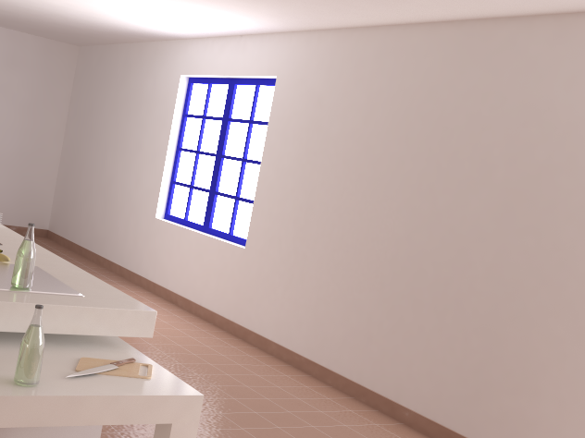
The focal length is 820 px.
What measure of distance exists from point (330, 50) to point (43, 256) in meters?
3.13

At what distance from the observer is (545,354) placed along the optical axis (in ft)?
14.1

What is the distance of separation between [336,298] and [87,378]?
335 centimetres

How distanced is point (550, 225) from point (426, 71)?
142 centimetres

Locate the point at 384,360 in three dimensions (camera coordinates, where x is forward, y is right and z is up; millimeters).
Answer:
(5257, 588, -908)

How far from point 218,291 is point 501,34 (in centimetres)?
332

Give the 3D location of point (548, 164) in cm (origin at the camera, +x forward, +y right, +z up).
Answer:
(443, 137, 29)

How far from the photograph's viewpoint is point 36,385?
91.8 inches

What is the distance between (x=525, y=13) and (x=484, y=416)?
7.40 feet

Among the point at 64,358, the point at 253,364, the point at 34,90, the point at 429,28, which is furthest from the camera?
the point at 34,90

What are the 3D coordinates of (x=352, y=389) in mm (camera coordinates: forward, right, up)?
(5455, 395, -1134)

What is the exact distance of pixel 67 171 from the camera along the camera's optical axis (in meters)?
10.3

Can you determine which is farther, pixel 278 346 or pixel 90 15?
pixel 90 15

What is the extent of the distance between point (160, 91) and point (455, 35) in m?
4.04

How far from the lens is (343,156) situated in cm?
584

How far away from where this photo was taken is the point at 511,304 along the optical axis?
4.51 m

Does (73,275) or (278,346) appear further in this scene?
(278,346)

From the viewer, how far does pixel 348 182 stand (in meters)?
5.77

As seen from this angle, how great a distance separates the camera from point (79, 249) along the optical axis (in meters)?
9.62

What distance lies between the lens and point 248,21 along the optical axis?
6454 mm

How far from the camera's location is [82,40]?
9712mm

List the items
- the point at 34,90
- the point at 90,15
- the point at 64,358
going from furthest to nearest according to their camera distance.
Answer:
the point at 34,90, the point at 90,15, the point at 64,358

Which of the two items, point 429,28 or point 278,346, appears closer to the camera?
point 429,28
